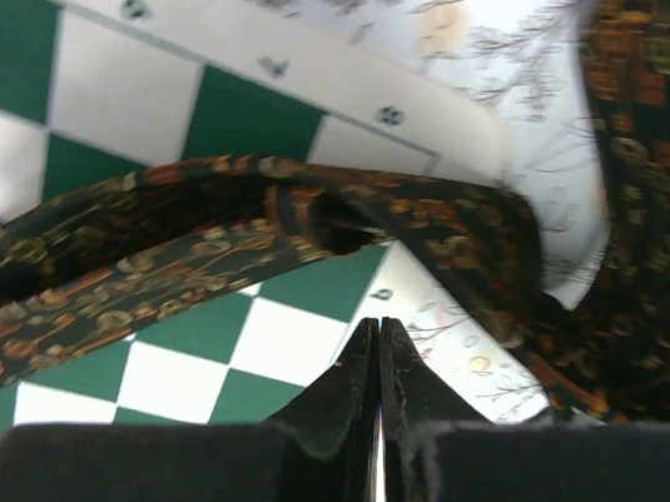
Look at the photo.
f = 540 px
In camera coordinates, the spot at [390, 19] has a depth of 151 mm.
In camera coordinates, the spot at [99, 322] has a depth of 193 mm.
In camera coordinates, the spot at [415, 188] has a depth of 145 mm.
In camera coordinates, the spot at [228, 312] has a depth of 204 mm.
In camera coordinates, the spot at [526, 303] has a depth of 146 mm.
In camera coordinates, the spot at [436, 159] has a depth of 172 mm.
